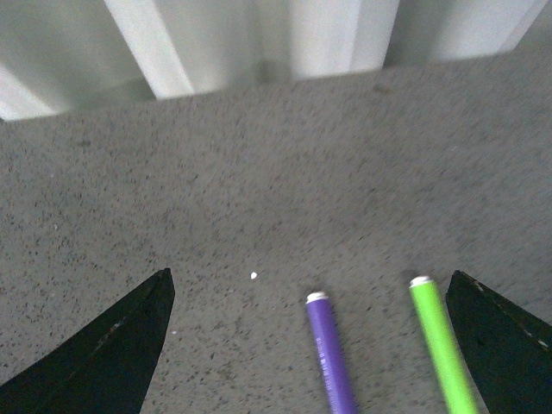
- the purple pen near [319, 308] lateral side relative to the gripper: right
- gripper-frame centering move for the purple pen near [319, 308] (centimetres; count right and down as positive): (2.0, 10.0)
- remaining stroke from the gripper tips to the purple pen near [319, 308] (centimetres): 8.9
